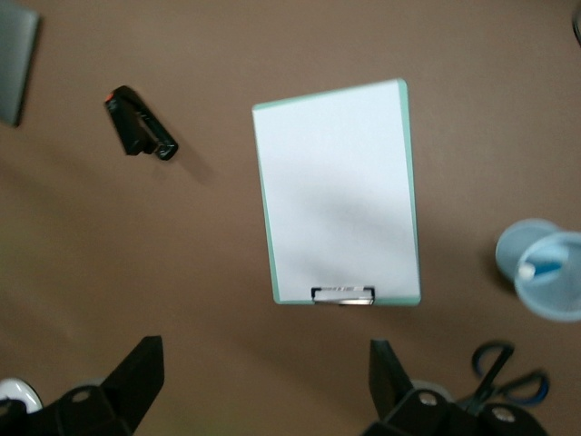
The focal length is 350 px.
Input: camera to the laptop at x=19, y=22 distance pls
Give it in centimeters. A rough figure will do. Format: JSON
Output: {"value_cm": 63}
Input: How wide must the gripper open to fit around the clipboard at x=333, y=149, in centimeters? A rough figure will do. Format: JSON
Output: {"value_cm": 22}
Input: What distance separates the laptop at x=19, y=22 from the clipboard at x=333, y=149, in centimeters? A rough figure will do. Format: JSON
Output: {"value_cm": 62}
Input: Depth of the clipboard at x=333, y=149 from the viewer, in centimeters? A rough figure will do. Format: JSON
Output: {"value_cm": 50}
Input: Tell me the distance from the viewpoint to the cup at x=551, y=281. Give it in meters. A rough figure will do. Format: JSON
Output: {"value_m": 0.44}
